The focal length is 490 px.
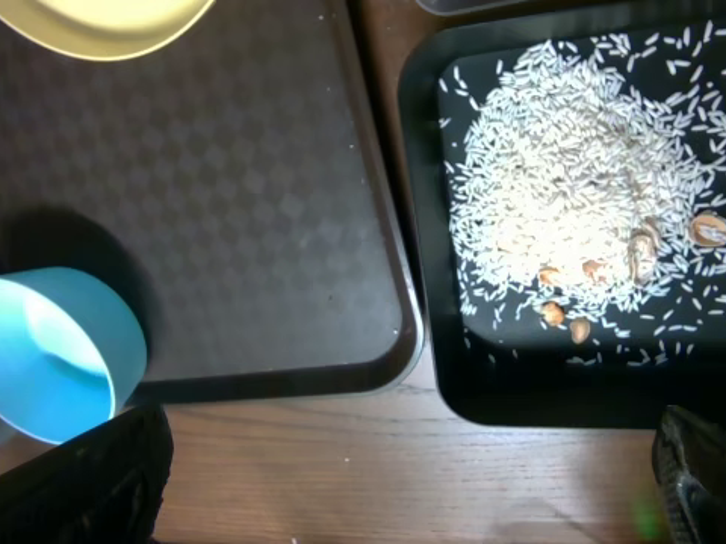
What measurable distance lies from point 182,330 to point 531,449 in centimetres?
23.5

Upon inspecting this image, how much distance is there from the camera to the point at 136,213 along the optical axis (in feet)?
1.008

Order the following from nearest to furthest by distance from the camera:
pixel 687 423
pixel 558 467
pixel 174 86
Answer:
1. pixel 687 423
2. pixel 174 86
3. pixel 558 467

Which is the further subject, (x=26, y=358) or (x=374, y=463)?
(x=26, y=358)

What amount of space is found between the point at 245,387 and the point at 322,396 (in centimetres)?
5.8

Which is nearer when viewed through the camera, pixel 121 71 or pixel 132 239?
pixel 121 71

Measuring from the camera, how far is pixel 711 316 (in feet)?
0.751

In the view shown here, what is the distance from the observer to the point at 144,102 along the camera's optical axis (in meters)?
0.277

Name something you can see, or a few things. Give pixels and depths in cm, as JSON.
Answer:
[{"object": "black tray", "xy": [608, 395], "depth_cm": 24.8}, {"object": "blue bowl", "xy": [38, 355], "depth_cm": 37.1}]

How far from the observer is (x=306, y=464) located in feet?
1.160

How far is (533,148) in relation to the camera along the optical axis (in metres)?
0.224

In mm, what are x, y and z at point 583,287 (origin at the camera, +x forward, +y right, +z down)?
(242, 113, 8)

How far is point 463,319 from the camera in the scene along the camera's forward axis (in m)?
0.270

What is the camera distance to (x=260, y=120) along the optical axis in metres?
0.261

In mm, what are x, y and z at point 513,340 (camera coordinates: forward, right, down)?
(266, 84, 38)

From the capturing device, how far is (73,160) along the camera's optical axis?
1.006 ft

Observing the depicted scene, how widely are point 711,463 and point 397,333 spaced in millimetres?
214

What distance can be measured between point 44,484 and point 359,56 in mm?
213
